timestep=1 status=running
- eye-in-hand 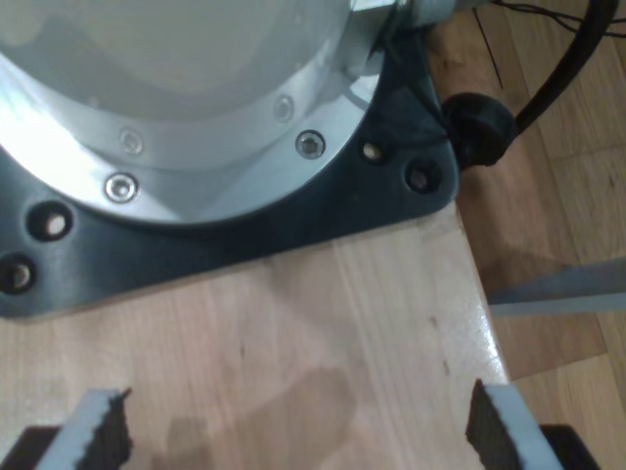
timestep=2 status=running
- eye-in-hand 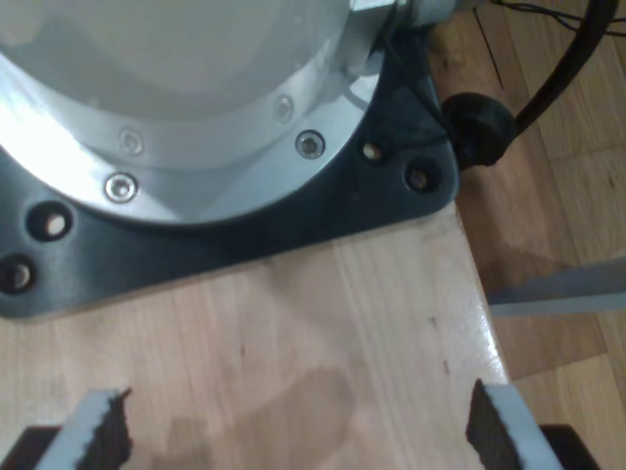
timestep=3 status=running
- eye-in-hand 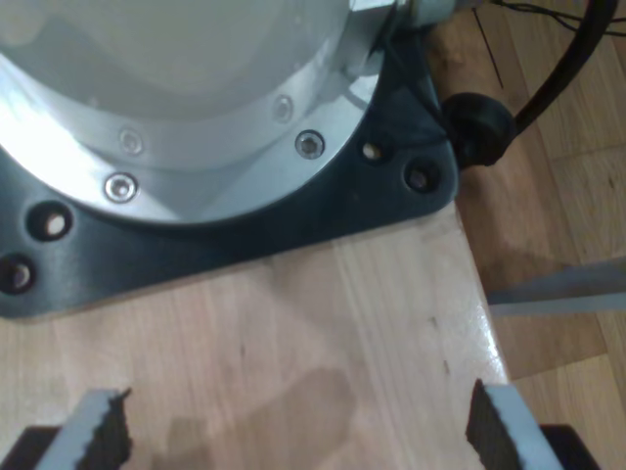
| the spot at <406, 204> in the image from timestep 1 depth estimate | 0.186 metres |
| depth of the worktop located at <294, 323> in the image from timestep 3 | 0.182 metres |
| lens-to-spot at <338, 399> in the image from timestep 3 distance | 0.181 metres |
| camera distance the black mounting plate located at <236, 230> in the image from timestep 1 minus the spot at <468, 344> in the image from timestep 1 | -0.025 metres |
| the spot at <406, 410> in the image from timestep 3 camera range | 0.183 metres |
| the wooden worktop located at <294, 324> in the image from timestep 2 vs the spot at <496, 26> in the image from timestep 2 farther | the spot at <496, 26> in the image from timestep 2 |
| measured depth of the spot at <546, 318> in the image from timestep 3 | 0.934 metres |
